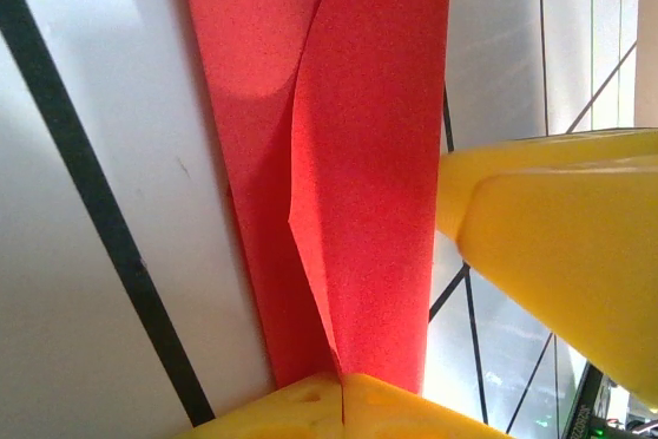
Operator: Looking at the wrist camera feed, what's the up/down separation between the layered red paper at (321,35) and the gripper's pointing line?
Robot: I'd say 6.6 centimetres up.
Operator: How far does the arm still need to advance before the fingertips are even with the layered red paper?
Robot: Still 2.2 centimetres.
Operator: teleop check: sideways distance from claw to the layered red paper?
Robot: Estimate: 0.3 centimetres left.
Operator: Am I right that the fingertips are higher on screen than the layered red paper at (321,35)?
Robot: No.
